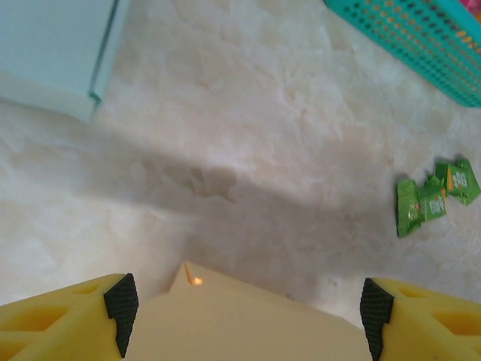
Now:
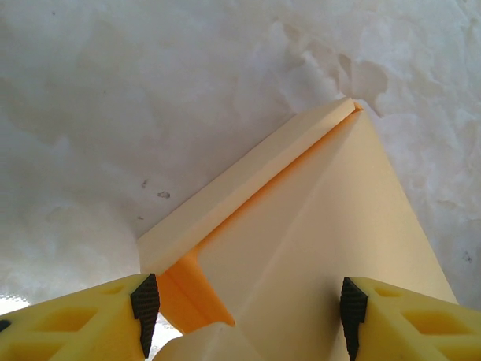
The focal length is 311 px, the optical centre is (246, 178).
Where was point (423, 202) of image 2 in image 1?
[284, 253]
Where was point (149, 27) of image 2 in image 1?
[37, 194]
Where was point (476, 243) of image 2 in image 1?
[339, 270]
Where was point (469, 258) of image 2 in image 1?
[334, 283]
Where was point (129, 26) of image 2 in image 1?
[21, 197]
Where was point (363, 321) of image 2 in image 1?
on the gripper
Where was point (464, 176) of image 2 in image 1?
[318, 225]
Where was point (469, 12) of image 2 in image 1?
[299, 106]
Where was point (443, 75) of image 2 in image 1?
[285, 157]
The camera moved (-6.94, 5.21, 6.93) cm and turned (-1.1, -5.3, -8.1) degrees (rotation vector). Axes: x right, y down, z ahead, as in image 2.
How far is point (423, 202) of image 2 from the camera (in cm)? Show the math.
Same point in image 1: (284, 253)
Lens distortion: small
With the camera's turn undone = (284, 253) rotated by (1.1, 5.3, 8.1) degrees = (303, 254)
Parallax in x = 303 - 423 = -120 px
Pixels from centre = 303 - 246 = 57 px
Depth = (focal length * move right - pixels from centre * move ahead) / parallax = (311 * (-6.94) - 57 * 6.93) / (-120) = (-2158.34 - 395.01) / (-120) = -2553.35 / (-120) = 21.3 cm
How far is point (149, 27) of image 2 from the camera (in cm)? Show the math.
Same point in image 1: (37, 194)
Lens distortion: small
With the camera's turn undone = (37, 194) rotated by (1.1, 5.3, 8.1) degrees = (77, 161)
Parallax in y = 161 - 27 = 134 px
Pixels from centre = 161 - 178 = -17 px
Depth = (focal length * move down - pixels from centre * move ahead) / parallax = (311 * 5.21 - (-17) * 6.93) / 134 = (1620.31 - (-117.81)) / 134 = 1738.12 / 134 = 13.0 cm
